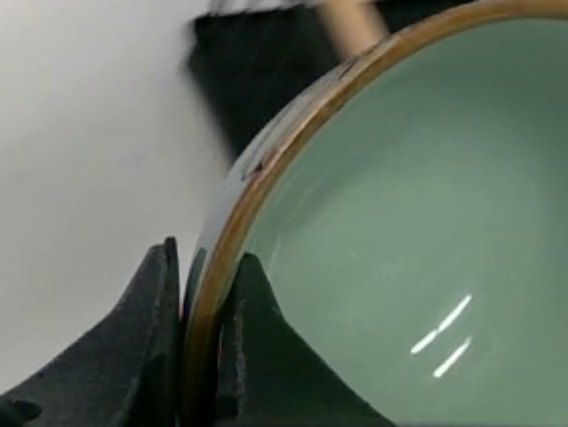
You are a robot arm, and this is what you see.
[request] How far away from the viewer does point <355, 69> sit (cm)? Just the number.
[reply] 12.2
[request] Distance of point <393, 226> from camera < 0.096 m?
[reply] No.
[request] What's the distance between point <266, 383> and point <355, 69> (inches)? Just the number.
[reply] 2.2
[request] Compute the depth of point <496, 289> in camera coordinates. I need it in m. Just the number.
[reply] 0.188
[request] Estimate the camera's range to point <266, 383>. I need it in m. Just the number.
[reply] 0.085
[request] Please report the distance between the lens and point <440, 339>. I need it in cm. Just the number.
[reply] 19.0
